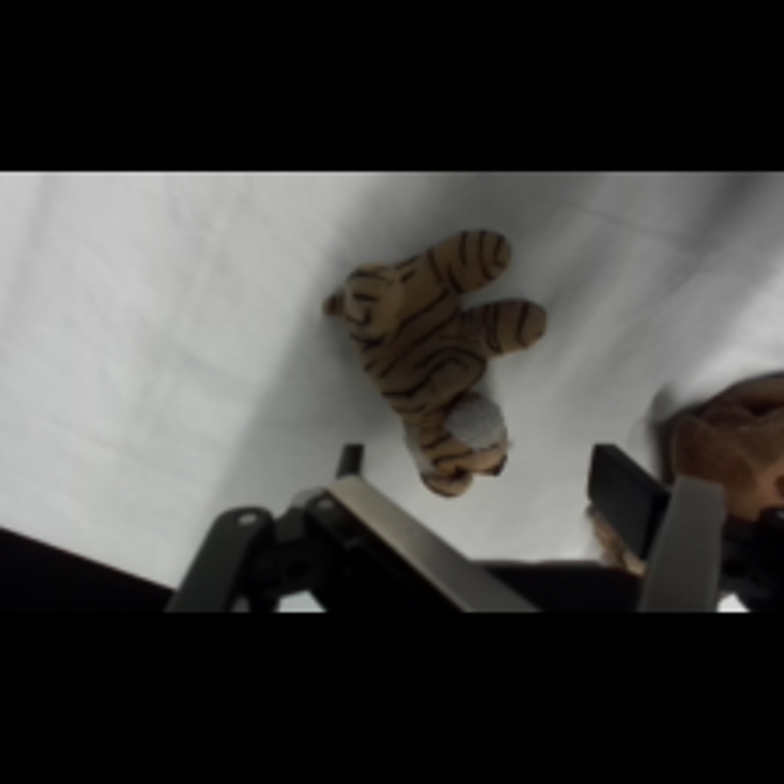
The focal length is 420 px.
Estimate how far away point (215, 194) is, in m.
0.232
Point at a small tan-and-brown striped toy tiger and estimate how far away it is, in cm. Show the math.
Pixel: (411, 330)
Edges: (387, 395), (538, 307)
Apparent size = √((538 - 387)² + (395 - 307)²) = 175 px
Actual size ≈ 9.0 cm
Distance = focal length · actual size / apparent size = 420 · 9.0 / 175 = 21.6 cm
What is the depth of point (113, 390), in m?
0.263
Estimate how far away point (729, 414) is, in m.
0.248
